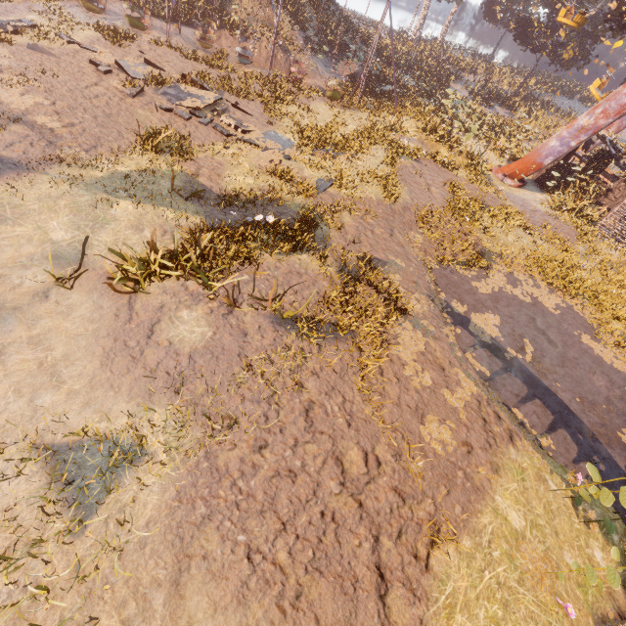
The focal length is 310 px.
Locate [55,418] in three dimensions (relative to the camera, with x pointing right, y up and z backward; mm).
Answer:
(-4008, -1635, -4867)

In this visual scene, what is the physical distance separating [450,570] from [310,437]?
3042mm

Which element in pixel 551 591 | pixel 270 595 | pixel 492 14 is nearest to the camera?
pixel 270 595

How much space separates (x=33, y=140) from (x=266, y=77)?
579 inches

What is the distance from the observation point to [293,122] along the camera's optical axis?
15.6 meters

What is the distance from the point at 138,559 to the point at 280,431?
2.56 m

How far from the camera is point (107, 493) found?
4.46m

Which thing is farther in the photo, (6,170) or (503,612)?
(6,170)

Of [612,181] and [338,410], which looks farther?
[612,181]

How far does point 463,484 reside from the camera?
6.11 meters

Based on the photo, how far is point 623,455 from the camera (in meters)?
8.59

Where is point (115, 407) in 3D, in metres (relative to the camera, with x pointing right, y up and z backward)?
(-3.27, -1.56, -5.19)

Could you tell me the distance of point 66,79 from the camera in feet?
37.5

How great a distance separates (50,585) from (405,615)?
4.71 m

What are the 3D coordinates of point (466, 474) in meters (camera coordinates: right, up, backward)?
(3.07, -3.24, -6.27)

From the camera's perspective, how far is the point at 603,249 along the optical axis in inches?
665

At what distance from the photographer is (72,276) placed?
21.2 ft

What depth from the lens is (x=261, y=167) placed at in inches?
460

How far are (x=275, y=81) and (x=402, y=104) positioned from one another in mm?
10984

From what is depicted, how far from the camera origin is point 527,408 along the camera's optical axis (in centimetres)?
863

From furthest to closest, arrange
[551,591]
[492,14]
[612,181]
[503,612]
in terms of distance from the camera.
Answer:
[492,14] → [612,181] → [551,591] → [503,612]

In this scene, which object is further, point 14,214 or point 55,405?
point 14,214

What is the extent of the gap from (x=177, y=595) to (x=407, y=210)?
1356 centimetres
